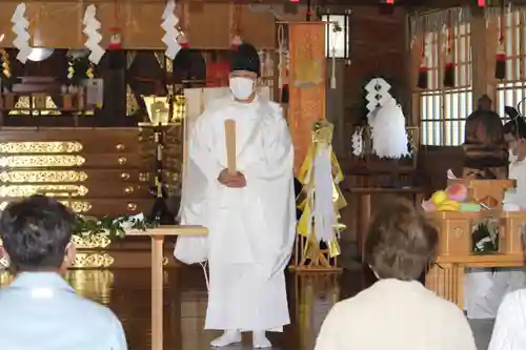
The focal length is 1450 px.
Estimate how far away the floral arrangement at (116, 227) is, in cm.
659.8
